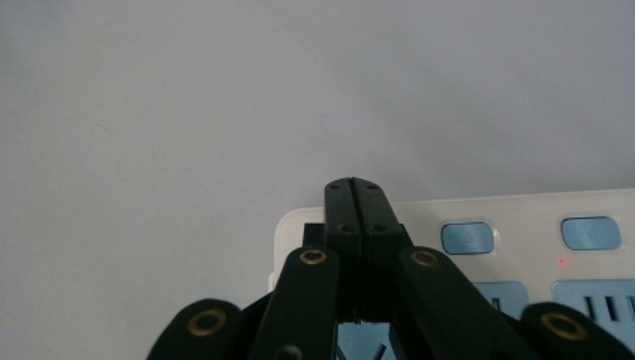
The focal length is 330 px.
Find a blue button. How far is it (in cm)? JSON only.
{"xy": [466, 237], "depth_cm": 11.7}
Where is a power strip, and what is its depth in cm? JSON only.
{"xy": [512, 230], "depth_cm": 11.5}
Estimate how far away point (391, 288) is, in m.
0.075
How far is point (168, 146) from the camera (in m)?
0.183
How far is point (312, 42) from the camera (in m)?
0.185
